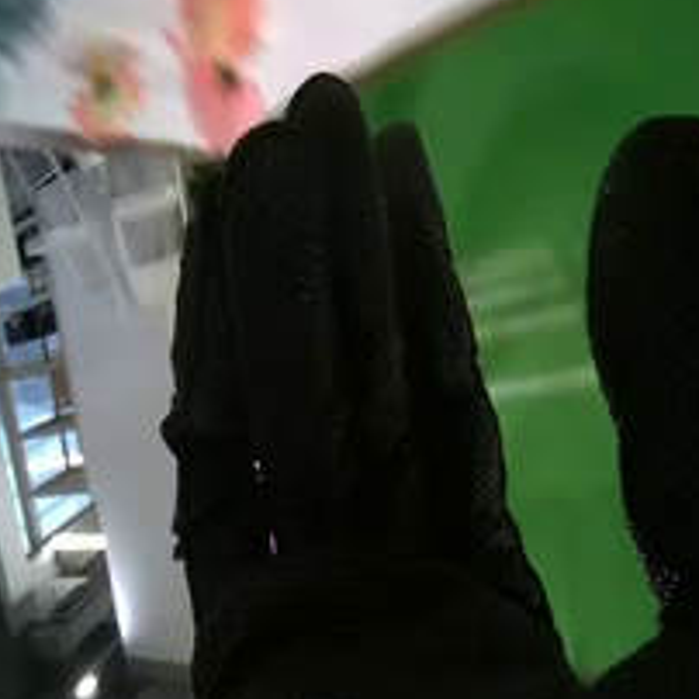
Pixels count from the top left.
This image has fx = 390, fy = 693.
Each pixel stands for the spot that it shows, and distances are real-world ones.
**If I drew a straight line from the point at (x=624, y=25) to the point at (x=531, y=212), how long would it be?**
It comes to 32.8 cm.

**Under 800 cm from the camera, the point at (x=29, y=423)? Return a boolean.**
true

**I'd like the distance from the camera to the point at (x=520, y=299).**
The depth is 111.4 cm.

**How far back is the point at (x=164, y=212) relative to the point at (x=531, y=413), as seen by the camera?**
by 150.1 cm

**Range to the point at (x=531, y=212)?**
Depth: 107.7 cm.

